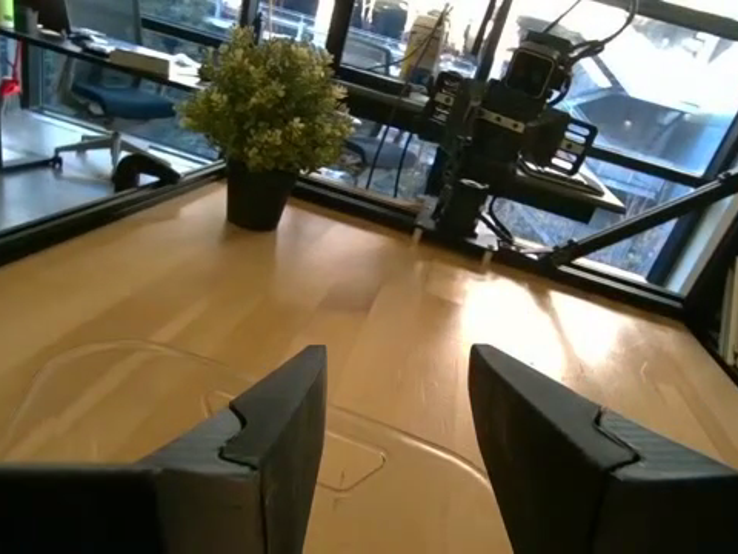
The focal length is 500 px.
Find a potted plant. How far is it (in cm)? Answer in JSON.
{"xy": [268, 114], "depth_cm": 51.0}
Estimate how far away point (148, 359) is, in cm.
34.6
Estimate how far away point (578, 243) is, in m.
0.719
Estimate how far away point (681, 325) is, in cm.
71.4
